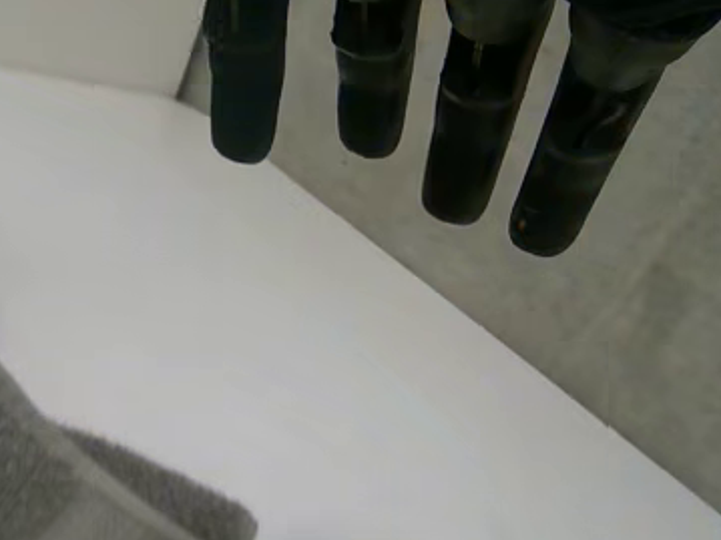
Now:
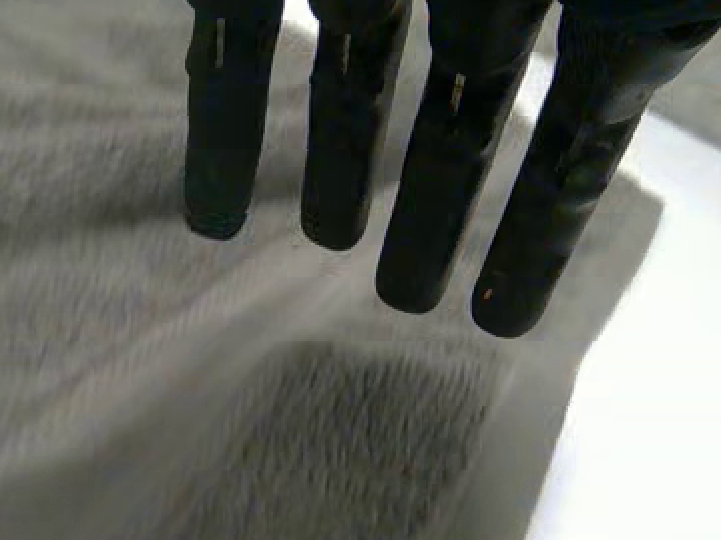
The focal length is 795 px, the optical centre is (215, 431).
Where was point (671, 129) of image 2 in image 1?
out of view
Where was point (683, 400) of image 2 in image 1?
out of view
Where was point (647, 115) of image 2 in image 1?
out of view
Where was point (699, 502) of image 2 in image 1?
out of view
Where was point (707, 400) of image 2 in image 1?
out of view
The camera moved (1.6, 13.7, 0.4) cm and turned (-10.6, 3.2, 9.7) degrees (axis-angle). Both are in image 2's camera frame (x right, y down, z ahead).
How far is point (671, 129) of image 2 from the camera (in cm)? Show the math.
In image 1: out of view, so can't triangulate
Depth by eye ~ 56.7 cm
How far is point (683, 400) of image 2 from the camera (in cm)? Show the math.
In image 1: out of view, so can't triangulate
Depth by eye ~ 30.5 cm
